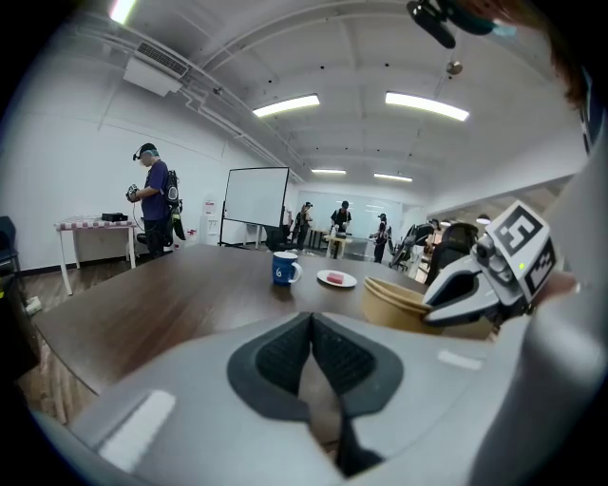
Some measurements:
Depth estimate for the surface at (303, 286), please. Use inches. Roughly 18.2 inches.
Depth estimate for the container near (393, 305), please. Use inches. Roughly 6.5 inches.
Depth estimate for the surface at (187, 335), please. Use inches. Roughly 6.8 inches.
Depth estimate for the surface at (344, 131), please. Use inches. Roughly 139.7 inches.
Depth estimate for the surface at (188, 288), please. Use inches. Roughly 12.0 inches.
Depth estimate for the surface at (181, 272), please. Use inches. Roughly 14.5 inches.
